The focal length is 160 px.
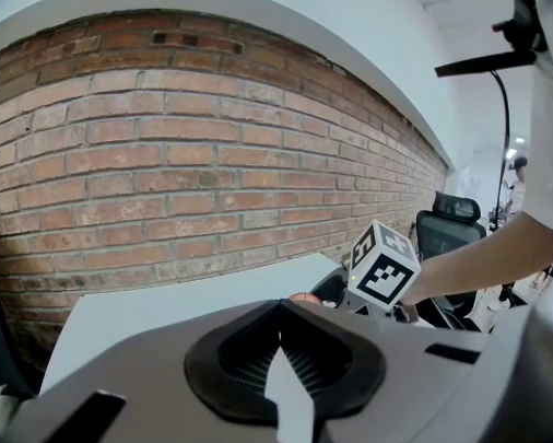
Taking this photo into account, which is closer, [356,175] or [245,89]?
[245,89]

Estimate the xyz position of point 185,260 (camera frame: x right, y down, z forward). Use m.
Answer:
(-0.247, 0.106, 0.409)

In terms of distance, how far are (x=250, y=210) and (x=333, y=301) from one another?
314 mm

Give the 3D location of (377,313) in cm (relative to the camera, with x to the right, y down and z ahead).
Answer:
(12.9, 11.7, 17.5)

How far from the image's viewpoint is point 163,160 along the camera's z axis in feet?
1.058

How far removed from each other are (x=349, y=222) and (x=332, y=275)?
48.0 centimetres

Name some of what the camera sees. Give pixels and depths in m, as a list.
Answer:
- brick wall (172, 165): 0.336 m

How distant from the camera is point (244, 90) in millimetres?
356

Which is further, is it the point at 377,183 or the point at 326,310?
the point at 377,183

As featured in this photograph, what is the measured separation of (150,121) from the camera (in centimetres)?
28.2

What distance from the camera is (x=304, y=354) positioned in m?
0.077

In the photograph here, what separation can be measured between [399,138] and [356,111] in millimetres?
446

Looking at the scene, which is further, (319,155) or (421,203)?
(421,203)

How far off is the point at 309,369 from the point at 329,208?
1.943ft

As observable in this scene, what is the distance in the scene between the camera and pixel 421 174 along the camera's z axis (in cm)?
108.3

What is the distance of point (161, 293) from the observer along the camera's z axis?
14.34 inches

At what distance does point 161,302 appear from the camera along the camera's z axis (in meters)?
0.338

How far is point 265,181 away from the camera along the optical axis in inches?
18.09
